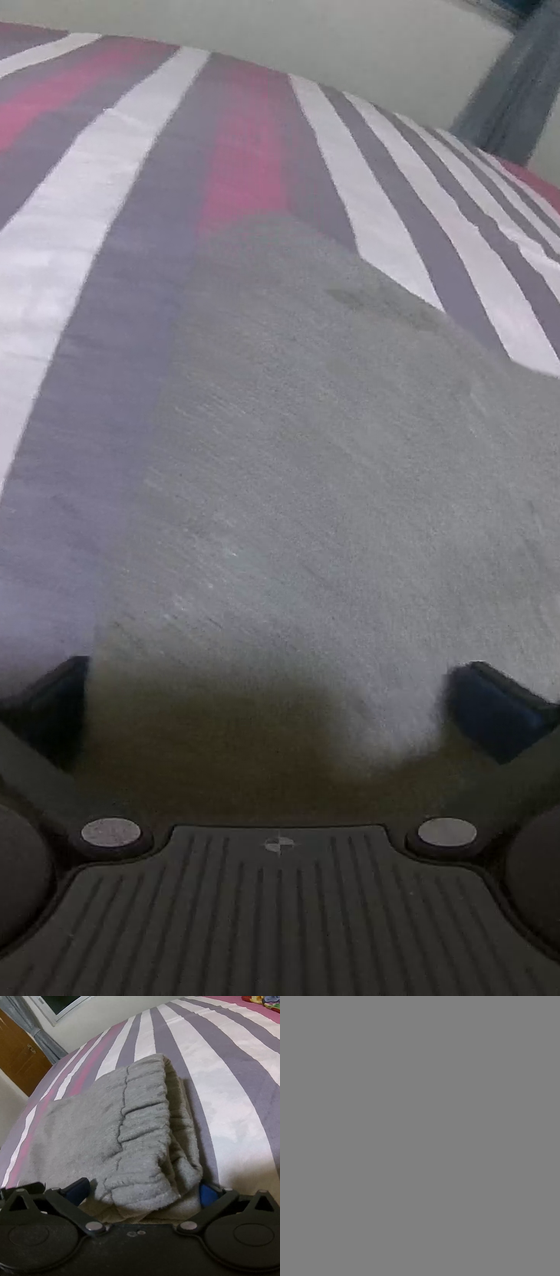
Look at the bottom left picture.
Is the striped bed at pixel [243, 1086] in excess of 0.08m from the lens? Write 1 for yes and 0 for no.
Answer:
1
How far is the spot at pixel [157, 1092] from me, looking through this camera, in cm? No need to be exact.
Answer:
Maybe 13cm.
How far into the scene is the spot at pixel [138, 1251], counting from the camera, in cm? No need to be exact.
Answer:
Estimated at 4cm.
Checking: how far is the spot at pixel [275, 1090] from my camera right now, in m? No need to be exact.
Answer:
About 0.13m from the camera.
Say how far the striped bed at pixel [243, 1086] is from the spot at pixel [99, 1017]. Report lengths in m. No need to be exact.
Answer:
Around 1.87m.
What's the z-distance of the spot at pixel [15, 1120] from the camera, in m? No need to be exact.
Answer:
Maybe 1.95m.
